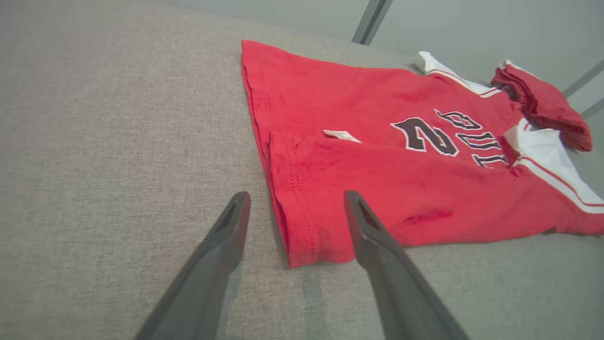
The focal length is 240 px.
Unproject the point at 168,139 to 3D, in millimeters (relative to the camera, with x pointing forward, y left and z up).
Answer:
(172, 97, 22)

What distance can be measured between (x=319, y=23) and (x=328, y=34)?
0.122ft

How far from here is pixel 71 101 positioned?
6.79 inches

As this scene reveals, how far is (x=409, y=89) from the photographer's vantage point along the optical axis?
0.293 meters

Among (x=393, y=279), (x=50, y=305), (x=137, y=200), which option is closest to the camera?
(x=393, y=279)

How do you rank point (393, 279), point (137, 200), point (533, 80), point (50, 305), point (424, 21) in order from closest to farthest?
point (393, 279) → point (50, 305) → point (137, 200) → point (533, 80) → point (424, 21)

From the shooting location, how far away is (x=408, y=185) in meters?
0.194

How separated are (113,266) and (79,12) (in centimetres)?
29.2

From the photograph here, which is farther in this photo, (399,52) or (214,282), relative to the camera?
(399,52)

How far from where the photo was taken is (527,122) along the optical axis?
1.141 ft

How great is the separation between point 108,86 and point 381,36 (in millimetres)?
726

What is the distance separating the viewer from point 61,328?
0.100 m

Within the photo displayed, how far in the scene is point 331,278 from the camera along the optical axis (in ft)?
0.485

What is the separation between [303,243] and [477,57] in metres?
0.996

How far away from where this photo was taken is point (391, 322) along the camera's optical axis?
0.196ft

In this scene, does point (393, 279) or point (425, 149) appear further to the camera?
point (425, 149)

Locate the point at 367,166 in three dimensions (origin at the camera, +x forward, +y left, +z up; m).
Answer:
(0.189, -0.052, 0.003)

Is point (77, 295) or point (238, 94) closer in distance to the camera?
point (77, 295)

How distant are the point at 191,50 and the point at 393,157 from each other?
225mm

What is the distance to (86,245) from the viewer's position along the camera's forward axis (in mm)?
122

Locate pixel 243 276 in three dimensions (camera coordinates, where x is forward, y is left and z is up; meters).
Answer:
(0.134, 0.034, -0.062)

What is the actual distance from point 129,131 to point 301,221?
13.9 cm

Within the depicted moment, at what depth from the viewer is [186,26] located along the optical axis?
27.7 centimetres
